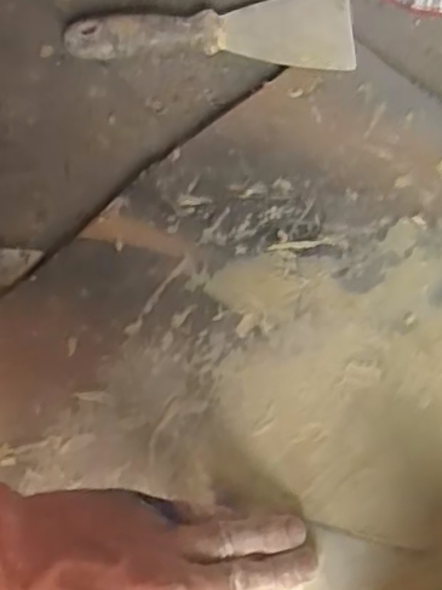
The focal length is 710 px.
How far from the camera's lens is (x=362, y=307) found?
41.7 cm

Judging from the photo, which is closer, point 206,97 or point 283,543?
point 283,543

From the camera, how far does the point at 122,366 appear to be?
424 millimetres

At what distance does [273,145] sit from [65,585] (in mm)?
278

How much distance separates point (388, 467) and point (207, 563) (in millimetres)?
109

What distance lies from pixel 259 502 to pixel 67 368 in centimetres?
13.3

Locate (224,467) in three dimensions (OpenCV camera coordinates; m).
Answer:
(0.003, 0.092, 0.400)

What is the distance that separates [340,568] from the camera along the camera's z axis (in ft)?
1.24

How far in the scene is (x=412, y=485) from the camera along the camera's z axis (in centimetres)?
38.6

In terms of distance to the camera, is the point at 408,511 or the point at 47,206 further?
the point at 47,206

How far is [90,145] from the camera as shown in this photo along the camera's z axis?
0.48 meters

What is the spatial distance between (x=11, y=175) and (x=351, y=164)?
225mm

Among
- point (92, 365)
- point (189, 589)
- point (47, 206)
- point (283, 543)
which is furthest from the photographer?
point (47, 206)

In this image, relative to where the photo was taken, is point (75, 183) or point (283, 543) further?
point (75, 183)

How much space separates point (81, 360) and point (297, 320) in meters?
0.13

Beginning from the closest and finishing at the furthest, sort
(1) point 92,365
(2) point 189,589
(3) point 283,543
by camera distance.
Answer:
(2) point 189,589, (3) point 283,543, (1) point 92,365

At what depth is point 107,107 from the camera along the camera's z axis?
0.49 metres

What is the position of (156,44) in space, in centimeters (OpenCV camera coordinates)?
(-4.4, -17.4, 48.3)

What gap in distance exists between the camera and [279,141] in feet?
1.50

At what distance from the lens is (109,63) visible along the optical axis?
491 mm

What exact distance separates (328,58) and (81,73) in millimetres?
172

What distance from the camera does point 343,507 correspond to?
0.39 m

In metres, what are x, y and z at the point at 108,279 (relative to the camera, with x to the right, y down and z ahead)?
(-0.067, -0.011, 0.439)
